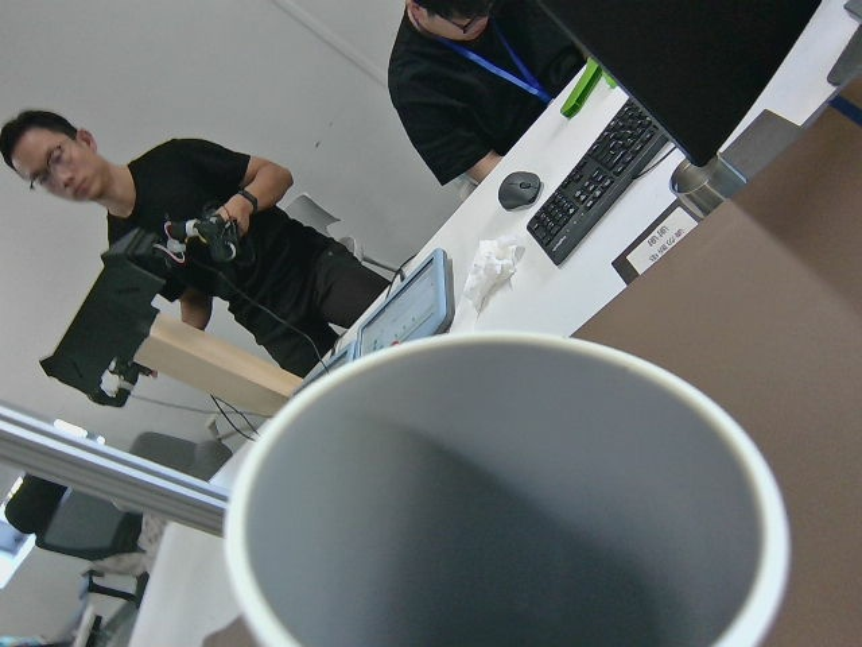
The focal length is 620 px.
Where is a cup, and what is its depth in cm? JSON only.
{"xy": [512, 526], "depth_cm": 14.9}
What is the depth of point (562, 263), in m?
0.939
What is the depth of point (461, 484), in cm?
14.4
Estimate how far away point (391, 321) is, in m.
1.267
